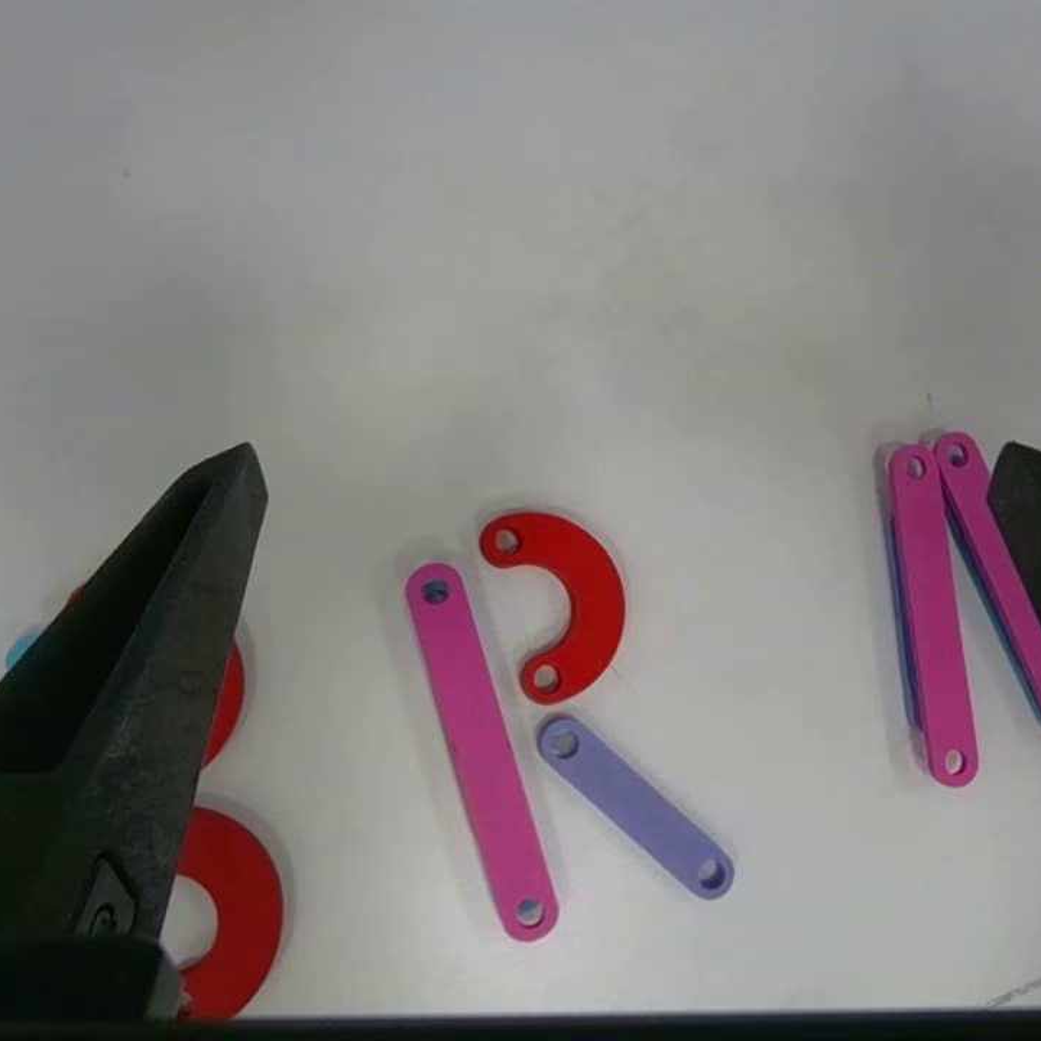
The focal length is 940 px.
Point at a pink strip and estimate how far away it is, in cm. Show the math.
Position in the image: (464, 696)
Edges: (426, 566), (535, 938)
Size in pixels = sqrt((535 - 426)^2 + (938 - 566)^2) = 388 px
Real size ≈ 13.1 cm
Depth = focal length * real size / size in pixels = 940 * 13.1 / 388 = 31.7 cm
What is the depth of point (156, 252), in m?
0.327
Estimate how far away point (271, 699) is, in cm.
31.4
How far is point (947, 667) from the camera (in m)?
0.352
